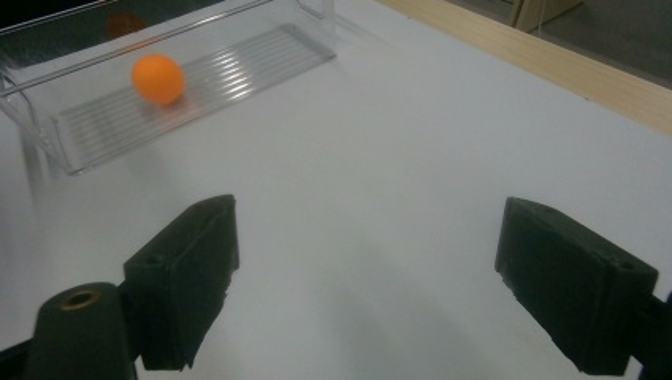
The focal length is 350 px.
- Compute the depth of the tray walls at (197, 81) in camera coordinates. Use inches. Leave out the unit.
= 12.6
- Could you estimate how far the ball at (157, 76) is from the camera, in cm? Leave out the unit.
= 27.6
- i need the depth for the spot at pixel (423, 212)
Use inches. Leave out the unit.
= 8.6
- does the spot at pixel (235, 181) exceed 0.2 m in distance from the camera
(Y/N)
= Y
